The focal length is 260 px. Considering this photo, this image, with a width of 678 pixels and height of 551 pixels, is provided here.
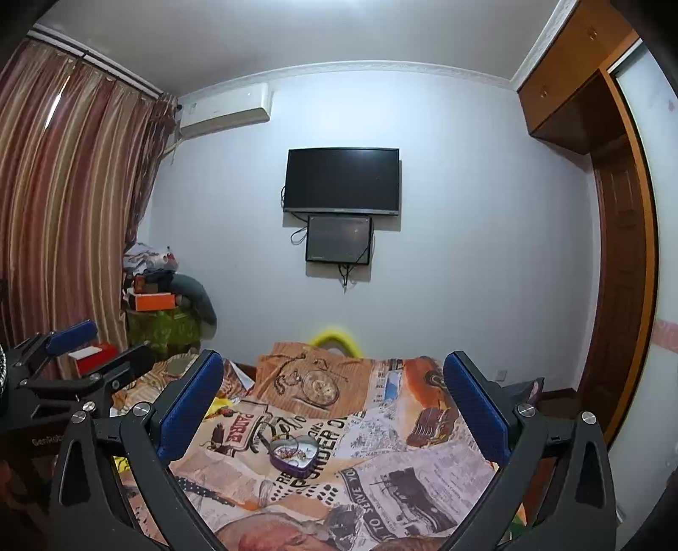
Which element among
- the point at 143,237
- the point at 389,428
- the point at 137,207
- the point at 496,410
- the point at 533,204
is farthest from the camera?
the point at 143,237

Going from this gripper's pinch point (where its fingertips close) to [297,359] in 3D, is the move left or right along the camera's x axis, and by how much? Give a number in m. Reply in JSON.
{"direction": "left", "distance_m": 0.114}

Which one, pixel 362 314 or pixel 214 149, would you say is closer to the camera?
pixel 362 314

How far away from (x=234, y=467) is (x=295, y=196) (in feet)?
5.009

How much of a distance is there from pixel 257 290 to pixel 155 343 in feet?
2.688

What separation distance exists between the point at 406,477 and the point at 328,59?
2.398 meters

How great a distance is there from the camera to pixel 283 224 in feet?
5.618

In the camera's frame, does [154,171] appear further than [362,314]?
Yes

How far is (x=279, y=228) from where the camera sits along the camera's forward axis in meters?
1.719

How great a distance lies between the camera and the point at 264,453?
446 millimetres

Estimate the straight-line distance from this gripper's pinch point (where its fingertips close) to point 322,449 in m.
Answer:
0.475

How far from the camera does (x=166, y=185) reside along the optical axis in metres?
1.896

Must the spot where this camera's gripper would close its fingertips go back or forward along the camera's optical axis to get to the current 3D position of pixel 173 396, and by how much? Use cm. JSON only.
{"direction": "back", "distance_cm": 5.3}

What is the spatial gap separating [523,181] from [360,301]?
146.6 centimetres

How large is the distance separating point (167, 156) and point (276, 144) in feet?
3.805

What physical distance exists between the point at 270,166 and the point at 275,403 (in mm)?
1564

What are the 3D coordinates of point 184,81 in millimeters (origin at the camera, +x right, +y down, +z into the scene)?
(-1331, -1810, 1571)

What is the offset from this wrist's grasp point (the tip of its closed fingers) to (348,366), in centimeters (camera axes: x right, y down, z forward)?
(6.9, 29.9, 84.9)

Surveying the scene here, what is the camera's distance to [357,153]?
1.534 meters

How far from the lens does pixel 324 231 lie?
159.0cm

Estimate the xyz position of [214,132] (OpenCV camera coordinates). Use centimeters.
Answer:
(-97.3, -123.8, 178.9)

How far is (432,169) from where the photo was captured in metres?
1.513

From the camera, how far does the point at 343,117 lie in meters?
1.595

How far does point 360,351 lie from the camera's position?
5.448ft

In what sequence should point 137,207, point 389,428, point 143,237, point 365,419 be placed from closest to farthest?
point 389,428, point 365,419, point 137,207, point 143,237

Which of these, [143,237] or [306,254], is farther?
[143,237]

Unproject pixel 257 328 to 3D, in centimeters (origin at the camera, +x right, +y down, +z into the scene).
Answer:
(-51.5, 34.2, 178.5)
